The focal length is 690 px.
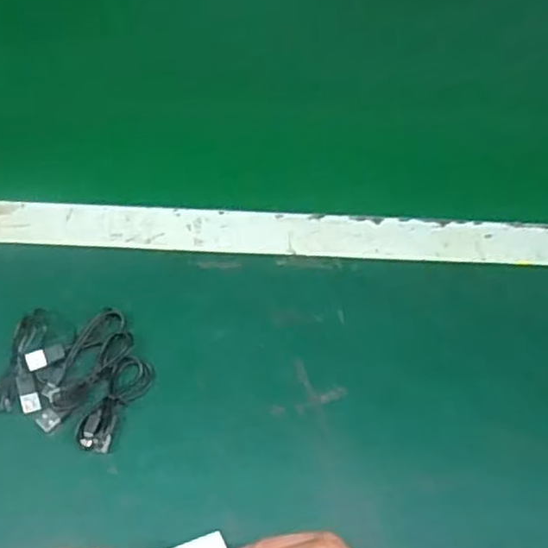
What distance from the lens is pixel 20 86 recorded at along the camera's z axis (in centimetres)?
84.1

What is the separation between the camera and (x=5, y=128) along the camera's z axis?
2.820 ft

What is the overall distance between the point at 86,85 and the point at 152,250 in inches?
16.53

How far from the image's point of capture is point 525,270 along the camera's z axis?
0.58m

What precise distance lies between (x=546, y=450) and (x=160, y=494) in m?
0.28

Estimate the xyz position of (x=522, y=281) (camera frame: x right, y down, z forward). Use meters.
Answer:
(0.195, 0.006, 0.571)

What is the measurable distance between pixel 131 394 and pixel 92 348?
4.5 centimetres

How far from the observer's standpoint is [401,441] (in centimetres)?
49.5

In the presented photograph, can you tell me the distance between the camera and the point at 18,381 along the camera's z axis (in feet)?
1.52

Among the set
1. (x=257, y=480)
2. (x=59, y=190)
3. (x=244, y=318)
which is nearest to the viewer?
(x=257, y=480)

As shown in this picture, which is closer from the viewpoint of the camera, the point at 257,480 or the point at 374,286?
the point at 257,480

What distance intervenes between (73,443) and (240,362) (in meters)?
0.13

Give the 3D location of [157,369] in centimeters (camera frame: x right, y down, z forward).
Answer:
(-8.4, 6.9, 48.6)

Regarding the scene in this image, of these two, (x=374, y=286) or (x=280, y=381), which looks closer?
(x=280, y=381)

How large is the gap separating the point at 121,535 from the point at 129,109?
605mm

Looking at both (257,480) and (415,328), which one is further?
(415,328)

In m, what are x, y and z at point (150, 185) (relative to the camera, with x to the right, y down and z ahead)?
(-0.173, -0.124, 0.945)

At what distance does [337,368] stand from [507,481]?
0.14 m

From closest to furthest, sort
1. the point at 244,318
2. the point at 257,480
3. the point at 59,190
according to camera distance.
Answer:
1. the point at 257,480
2. the point at 244,318
3. the point at 59,190

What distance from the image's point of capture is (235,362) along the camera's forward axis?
49.7 centimetres

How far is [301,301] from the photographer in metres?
0.53

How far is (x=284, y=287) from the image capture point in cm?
53.6

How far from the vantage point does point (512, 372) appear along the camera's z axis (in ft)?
1.76
